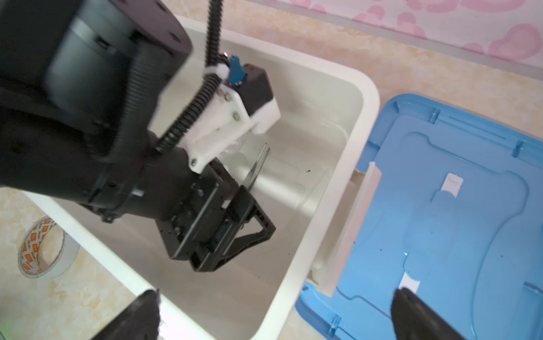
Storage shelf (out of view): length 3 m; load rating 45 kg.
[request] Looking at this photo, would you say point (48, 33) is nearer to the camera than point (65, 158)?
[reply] yes
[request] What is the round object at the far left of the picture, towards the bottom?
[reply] A roll of tape
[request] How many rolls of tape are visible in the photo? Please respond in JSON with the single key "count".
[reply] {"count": 1}
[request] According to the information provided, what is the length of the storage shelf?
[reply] 3 m
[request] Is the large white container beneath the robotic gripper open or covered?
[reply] The white container is open.
